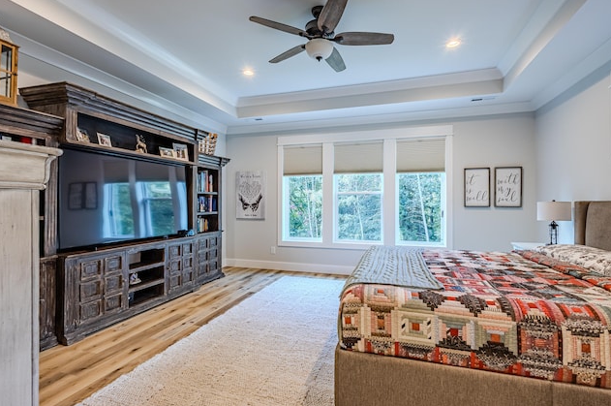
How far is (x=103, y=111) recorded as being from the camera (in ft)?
9.56

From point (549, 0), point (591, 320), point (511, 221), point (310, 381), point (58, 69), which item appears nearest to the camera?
point (591, 320)

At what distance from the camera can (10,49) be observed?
7.35 feet

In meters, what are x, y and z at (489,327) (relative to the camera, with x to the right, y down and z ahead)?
(0.87, 0.59, 1.44)

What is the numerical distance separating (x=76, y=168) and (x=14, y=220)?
2.57m

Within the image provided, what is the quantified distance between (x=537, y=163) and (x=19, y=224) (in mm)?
5173

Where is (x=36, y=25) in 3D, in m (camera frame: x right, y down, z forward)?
(-2.10, -1.38, 2.37)

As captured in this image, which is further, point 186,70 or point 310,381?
point 186,70

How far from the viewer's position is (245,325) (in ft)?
9.58

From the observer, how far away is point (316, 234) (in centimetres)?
528

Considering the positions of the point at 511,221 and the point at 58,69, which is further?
the point at 511,221

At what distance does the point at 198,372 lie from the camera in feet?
6.91

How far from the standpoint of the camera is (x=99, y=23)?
2655 millimetres

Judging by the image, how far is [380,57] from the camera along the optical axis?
135 inches

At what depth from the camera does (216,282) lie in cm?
447

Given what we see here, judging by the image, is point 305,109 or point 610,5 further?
point 305,109

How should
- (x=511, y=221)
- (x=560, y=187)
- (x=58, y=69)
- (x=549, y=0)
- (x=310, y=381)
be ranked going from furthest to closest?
(x=511, y=221) → (x=560, y=187) → (x=58, y=69) → (x=549, y=0) → (x=310, y=381)

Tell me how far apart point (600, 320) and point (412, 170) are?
139 inches

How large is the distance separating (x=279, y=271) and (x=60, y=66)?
3859 millimetres

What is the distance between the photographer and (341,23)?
2841 mm

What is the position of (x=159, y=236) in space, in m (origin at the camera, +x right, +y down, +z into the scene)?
(-1.78, 0.41, 3.70)

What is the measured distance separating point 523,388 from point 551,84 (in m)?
3.55

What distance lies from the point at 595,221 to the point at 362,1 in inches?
109
